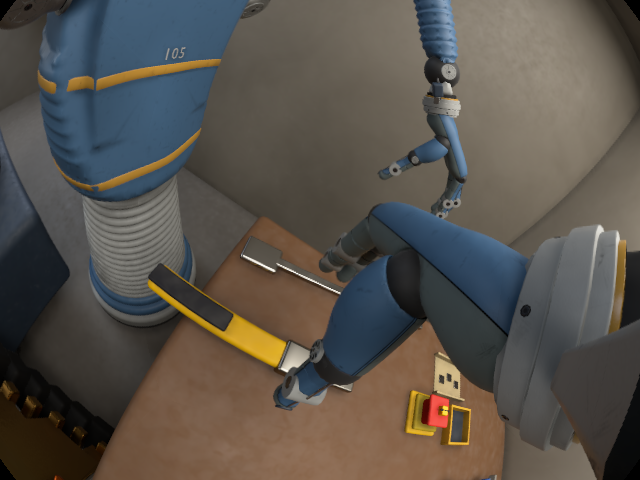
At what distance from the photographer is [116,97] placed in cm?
24.0

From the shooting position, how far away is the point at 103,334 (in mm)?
707

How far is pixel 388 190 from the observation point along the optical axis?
1.26 m

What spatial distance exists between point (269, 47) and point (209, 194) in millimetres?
1079

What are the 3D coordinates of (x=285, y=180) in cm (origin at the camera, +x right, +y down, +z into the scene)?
(-21.4, -36.9, 140.8)

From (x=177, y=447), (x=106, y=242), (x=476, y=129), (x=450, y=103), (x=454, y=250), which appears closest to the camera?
(x=454, y=250)

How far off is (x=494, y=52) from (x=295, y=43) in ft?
3.19

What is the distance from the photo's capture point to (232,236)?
1463 millimetres

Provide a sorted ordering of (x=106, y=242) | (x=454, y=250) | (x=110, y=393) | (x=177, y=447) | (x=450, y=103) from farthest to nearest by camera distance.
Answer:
(x=110, y=393) > (x=106, y=242) > (x=450, y=103) > (x=177, y=447) > (x=454, y=250)

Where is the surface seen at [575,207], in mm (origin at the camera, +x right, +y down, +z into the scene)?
(1474, -187, 751)

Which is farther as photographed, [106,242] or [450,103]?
[106,242]

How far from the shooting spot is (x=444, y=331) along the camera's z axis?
7.9cm

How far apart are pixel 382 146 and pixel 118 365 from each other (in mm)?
1697

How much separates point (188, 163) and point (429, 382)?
1.93 metres

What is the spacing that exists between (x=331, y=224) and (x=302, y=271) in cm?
100.4

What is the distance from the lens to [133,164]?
375 millimetres

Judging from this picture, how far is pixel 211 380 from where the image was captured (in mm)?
316

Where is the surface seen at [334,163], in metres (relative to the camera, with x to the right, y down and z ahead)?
(0.081, -0.426, 1.251)

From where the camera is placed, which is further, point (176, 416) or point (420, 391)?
point (420, 391)

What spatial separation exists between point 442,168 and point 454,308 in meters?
1.24

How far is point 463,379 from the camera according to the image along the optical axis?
0.62m

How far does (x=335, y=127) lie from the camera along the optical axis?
3.668 feet

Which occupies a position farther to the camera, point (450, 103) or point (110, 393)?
point (110, 393)
